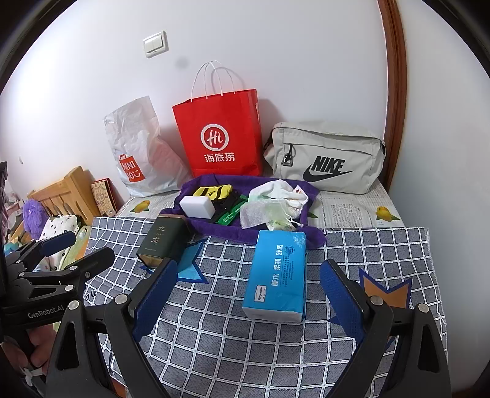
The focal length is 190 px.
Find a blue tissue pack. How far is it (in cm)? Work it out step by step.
Pixel: (277, 275)
Edges: (249, 273), (305, 279)
Size in pixels = √((305 - 249)² + (279 - 273)²) = 56 px
Actual size ≈ 8.7 cm
Depth = focal length · actual size / size in pixels = 190 · 8.7 / 56 = 29.5 cm
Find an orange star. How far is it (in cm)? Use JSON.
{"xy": [386, 291], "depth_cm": 26.1}
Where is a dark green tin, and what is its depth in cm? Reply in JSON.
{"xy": [164, 242], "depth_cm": 35.0}
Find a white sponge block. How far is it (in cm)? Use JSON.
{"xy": [197, 207], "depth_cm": 44.8}
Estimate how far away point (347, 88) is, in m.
0.466
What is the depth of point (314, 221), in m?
0.431
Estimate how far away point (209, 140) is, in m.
0.515
